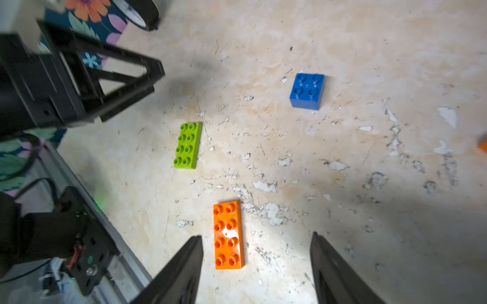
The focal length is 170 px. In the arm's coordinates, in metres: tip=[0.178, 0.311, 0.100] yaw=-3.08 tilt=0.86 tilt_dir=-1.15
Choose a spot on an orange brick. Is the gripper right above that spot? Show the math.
Orange brick: at (229, 236)
Spot straight below the gripper: (285, 229)
Offset right in the picture ≈ -0.062 m
Offset up in the picture ≈ -0.008 m
Picture right, in the arm's axes = (cos(yaw), sin(yaw)) = (cos(-3.08), sin(-3.08)) = (-0.998, -0.062)
Picture up, in the arm's axes = (-sin(yaw), cos(yaw)) = (0.062, -0.998)
Move = offset right · picture right + offset up · picture up = -0.062 · (-0.998, -0.062) + (-0.008) · (0.062, -0.998) = (0.061, 0.012) m
New position = tip + move = (0.178, 0.311) + (0.061, 0.012) = (0.239, 0.323) m
Length of the move = √(0.061² + 0.012²) = 0.062 m
Lined up (within 0.02 m)? 0.062 ≥ 0.02, so no
